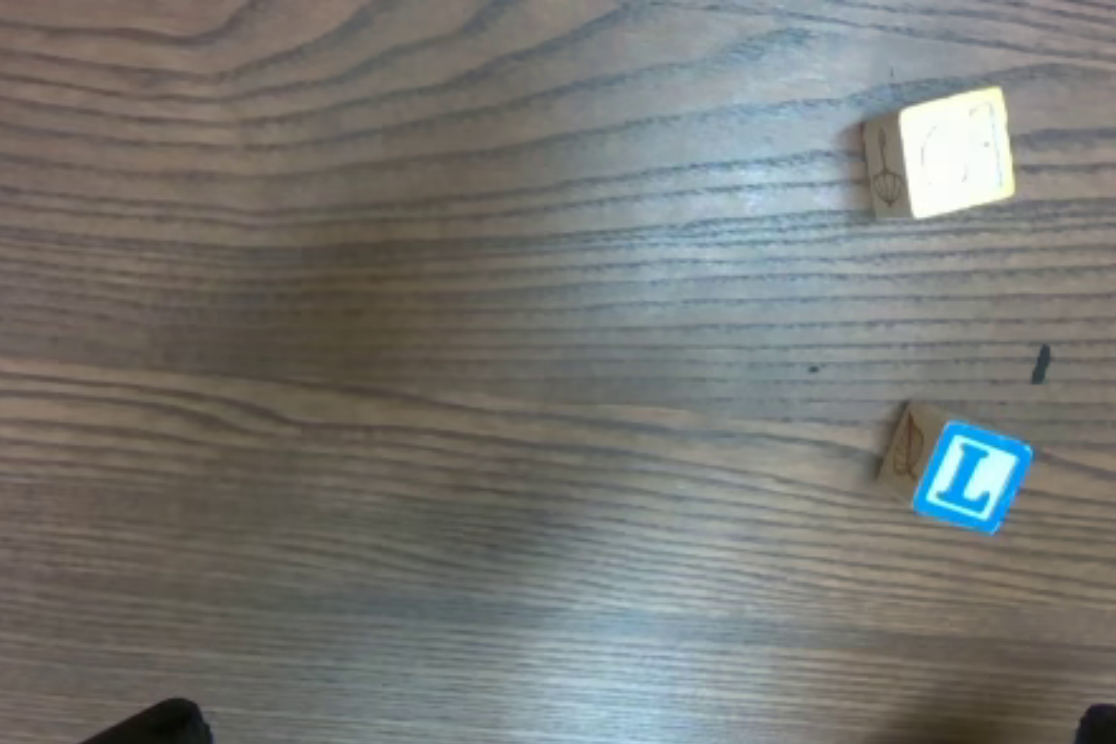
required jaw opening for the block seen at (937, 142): 4 cm
